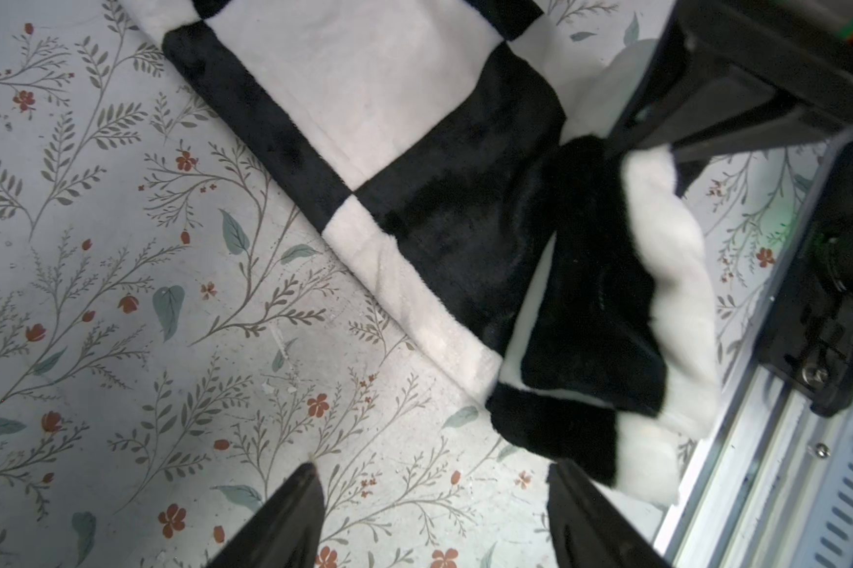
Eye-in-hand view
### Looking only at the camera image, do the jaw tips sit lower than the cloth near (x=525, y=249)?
yes

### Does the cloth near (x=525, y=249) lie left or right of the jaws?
right

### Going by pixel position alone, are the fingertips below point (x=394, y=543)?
no

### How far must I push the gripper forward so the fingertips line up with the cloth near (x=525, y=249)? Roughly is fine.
15 cm

